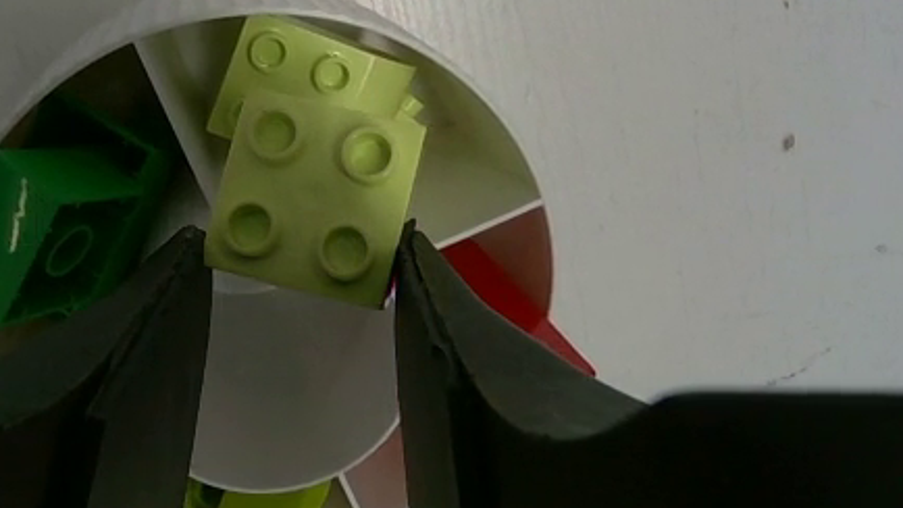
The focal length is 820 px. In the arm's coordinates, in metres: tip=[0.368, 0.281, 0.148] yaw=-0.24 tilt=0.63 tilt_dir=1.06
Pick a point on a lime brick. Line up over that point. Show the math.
Lime brick: pixel (319, 198)
Spot straight below the gripper: (303, 246)
Error right in the image ≈ 0.001 m
Error up in the image ≈ 0.014 m
Image right, in the arm's axes = (cos(yaw), sin(yaw)) = (cos(-0.24), sin(-0.24)) = (0.971, -0.238)
Image up, in the arm's axes = (-sin(yaw), cos(yaw)) = (0.238, 0.971)
Move = error right × image right + error up × image up = 0.001 × (0.971, -0.238) + 0.014 × (0.238, 0.971) = (0.004, 0.013) m
Goal = tip + move = (0.368, 0.281) + (0.004, 0.013) = (0.372, 0.294) m
Distance to move = √(0.004² + 0.013²) = 0.014 m
Lined up before moving (within 0.02 m)? 0.014 < 0.02, so yes
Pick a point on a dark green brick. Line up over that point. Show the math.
Dark green brick: pixel (44, 238)
Spot straight below the gripper: (303, 246)
Error right in the image ≈ -0.049 m
Error up in the image ≈ -0.004 m
Image right, in the arm's axes = (cos(yaw), sin(yaw)) = (cos(-0.24), sin(-0.24)) = (0.971, -0.238)
Image up, in the arm's axes = (-sin(yaw), cos(yaw)) = (0.238, 0.971)
Move = error right × image right + error up × image up = -0.049 × (0.971, -0.238) + (-0.004) × (0.238, 0.971) = (-0.049, 0.008) m
Goal = tip + move = (0.368, 0.281) + (-0.049, 0.008) = (0.319, 0.289) m
Distance to move = √((-0.049)² + 0.008²) = 0.050 m
Lined up before moving (within 0.02 m)? 0.050 ≥ 0.02, so no
